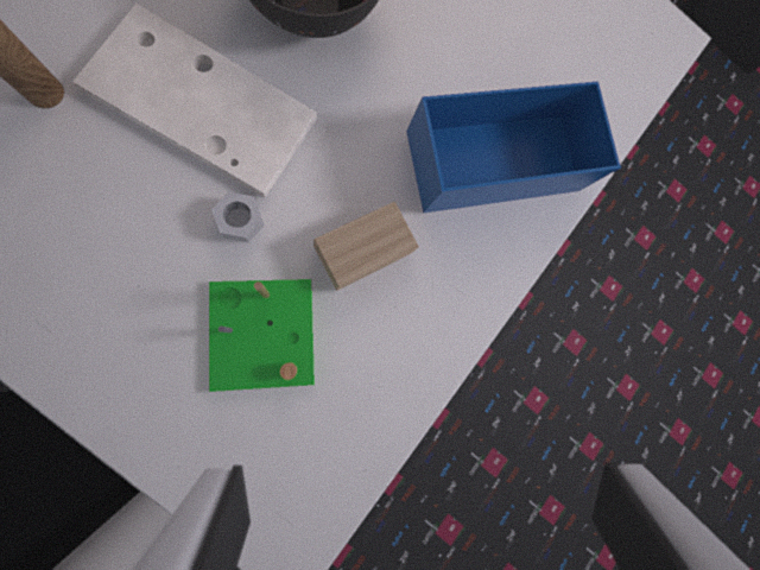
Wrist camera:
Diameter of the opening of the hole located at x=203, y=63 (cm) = 1.8
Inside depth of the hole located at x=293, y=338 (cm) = 0.3
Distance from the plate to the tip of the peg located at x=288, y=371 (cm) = 1.7
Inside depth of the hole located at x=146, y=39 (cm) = 1.0
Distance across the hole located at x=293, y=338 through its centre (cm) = 1.1
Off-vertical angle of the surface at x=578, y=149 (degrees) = 0
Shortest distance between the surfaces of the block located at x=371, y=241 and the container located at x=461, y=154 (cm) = 3.0
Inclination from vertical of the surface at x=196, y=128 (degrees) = 90
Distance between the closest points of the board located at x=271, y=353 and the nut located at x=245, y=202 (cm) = 3.7
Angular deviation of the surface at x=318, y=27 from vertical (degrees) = 11
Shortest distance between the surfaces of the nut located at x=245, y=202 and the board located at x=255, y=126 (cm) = 0.9
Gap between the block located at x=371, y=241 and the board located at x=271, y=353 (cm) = 1.6
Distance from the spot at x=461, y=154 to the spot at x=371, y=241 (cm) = 14.5
